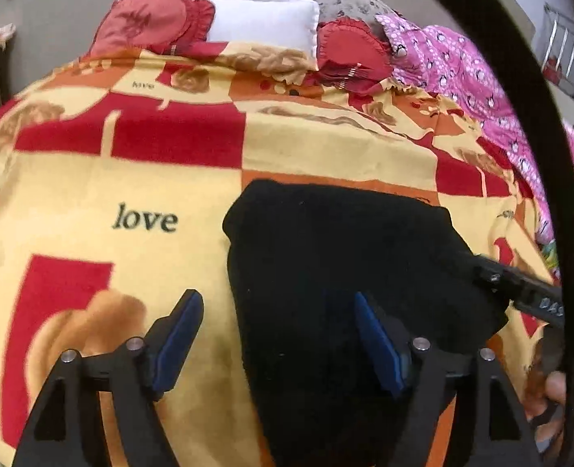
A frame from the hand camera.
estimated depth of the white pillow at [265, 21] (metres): 0.52
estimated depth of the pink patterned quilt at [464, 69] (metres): 0.71
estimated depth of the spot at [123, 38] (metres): 0.43
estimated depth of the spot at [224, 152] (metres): 0.20
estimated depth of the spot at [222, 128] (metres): 0.20
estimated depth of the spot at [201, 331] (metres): 0.14
